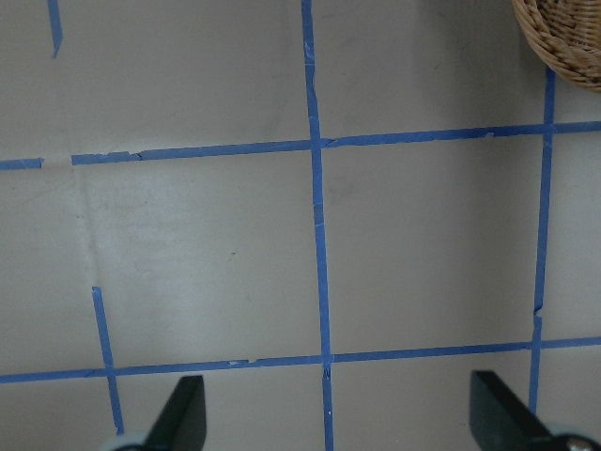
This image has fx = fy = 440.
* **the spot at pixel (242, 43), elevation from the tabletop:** 0.00m.
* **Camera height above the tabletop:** 0.45m.
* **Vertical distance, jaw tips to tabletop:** 0.30m.
